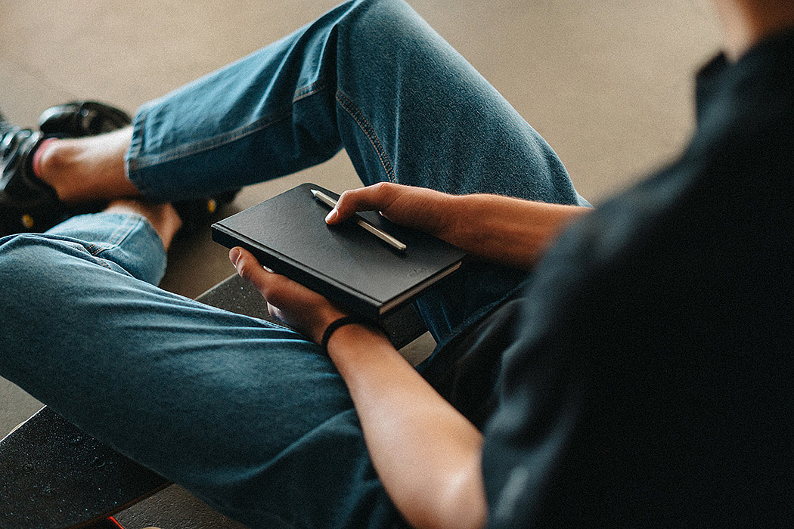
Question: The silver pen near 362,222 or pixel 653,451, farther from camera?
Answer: The silver pen near 362,222

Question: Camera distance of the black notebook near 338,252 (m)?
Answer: 0.776m

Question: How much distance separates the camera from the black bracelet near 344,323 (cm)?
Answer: 76.4cm

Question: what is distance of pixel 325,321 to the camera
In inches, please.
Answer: 30.5in

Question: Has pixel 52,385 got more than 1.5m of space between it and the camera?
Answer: No

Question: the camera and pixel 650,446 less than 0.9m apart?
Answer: Yes

